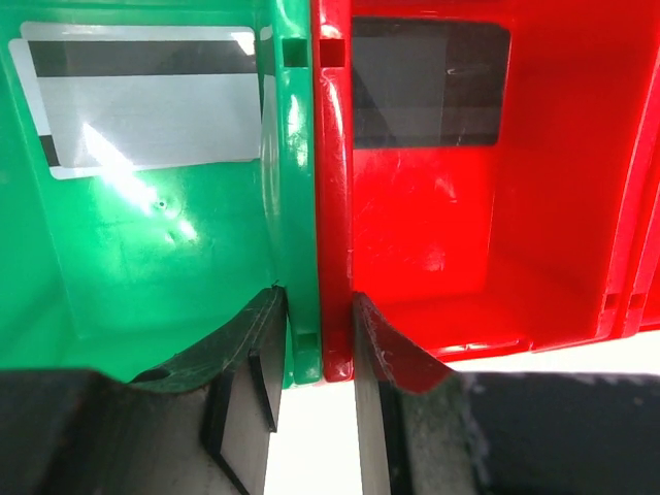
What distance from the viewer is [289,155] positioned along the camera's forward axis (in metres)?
0.118

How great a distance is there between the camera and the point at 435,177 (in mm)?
211

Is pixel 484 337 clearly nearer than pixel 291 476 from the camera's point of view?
Yes

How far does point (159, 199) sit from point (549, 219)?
7.22 inches

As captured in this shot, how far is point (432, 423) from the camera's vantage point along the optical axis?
0.143 ft

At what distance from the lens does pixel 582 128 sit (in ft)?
0.533

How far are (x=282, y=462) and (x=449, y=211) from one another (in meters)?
0.191

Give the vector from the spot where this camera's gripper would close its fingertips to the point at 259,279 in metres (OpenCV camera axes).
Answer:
(-0.032, 0.000, 0.059)

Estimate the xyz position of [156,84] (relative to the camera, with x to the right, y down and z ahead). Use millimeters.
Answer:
(-76, -72, 176)

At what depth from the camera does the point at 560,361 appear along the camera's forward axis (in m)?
0.268

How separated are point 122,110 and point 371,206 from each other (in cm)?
12.4

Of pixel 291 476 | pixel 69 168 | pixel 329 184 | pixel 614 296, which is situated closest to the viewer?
pixel 329 184

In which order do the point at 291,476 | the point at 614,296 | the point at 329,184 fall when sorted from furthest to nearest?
1. the point at 291,476
2. the point at 614,296
3. the point at 329,184

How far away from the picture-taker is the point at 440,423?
0.134 ft

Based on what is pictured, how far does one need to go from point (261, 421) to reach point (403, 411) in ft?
0.199

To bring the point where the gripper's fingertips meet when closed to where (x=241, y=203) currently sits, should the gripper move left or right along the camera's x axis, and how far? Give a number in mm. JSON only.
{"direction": "left", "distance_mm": 39}

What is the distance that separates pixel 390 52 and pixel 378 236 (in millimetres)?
90

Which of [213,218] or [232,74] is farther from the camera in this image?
[213,218]

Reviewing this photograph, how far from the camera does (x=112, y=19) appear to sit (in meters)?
0.163

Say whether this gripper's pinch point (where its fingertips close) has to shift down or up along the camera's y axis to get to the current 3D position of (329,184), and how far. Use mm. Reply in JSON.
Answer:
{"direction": "up", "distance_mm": 36}

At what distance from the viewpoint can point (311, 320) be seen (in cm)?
13.5

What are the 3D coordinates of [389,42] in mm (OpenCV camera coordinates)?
(27, -95, 186)

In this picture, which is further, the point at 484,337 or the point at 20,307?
the point at 484,337

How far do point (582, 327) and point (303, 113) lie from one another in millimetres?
146

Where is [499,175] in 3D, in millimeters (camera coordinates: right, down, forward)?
(90, -39, 213)

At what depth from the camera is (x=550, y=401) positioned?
0.103ft

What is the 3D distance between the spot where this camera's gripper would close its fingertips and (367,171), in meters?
0.082
